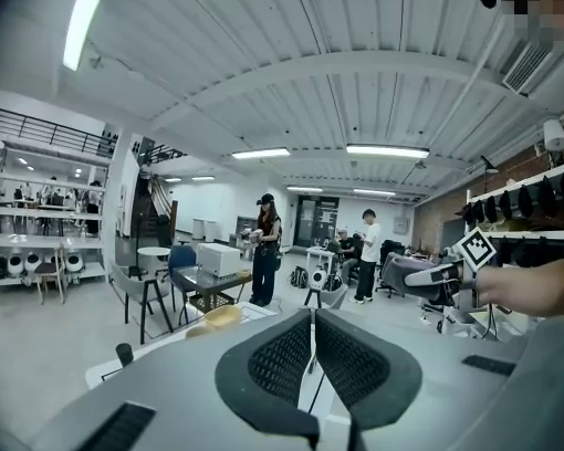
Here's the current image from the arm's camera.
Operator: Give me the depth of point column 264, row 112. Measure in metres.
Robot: 2.53
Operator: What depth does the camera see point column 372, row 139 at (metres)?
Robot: 2.69
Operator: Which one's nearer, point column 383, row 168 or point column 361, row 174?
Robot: point column 383, row 168
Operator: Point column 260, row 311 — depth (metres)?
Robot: 0.87
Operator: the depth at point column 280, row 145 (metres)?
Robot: 3.67
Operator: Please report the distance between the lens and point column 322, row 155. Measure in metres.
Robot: 3.45
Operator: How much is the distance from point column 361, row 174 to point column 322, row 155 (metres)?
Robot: 1.86
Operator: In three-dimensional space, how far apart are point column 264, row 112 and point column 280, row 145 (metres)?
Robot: 1.17
